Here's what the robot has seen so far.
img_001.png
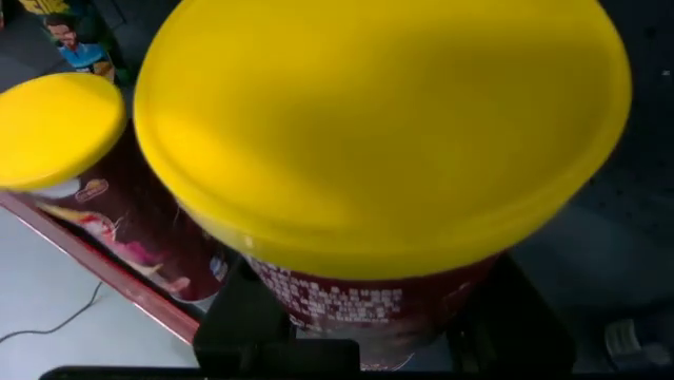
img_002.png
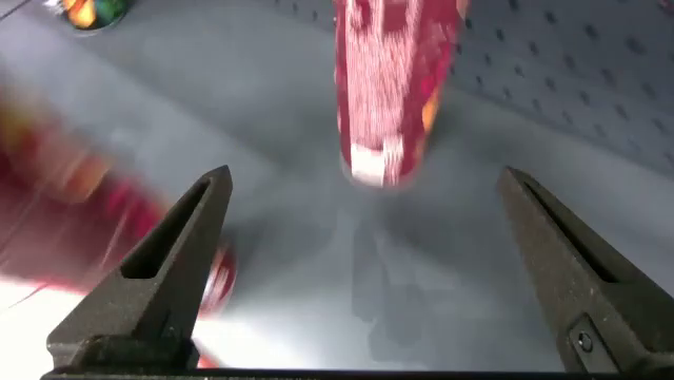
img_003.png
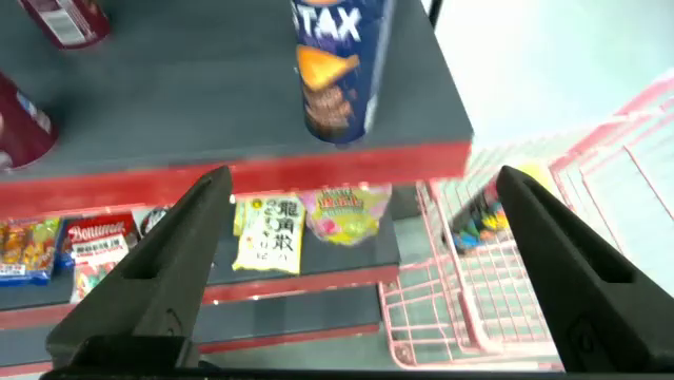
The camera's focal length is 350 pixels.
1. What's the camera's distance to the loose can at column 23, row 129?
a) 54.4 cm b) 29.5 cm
b)
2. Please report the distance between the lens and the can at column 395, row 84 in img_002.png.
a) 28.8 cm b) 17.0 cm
b)
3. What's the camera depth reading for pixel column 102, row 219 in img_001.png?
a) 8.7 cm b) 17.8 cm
b)
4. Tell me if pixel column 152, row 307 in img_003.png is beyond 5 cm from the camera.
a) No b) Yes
b)
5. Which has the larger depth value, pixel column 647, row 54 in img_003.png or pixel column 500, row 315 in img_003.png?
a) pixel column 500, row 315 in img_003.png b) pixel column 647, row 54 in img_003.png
b)
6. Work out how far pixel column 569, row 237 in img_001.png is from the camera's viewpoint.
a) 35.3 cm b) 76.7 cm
a)
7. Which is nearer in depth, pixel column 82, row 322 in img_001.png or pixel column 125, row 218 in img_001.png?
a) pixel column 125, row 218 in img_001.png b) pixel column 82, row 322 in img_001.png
a)
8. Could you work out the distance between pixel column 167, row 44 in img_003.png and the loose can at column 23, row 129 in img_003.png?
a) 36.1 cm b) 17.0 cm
b)
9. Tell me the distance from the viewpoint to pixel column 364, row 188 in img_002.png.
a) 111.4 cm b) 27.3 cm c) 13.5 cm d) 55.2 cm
b)
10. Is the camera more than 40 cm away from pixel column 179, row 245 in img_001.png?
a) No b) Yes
a)
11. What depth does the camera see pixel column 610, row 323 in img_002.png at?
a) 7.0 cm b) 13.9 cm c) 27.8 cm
a)
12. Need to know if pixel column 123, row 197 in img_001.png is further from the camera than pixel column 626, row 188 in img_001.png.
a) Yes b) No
b)
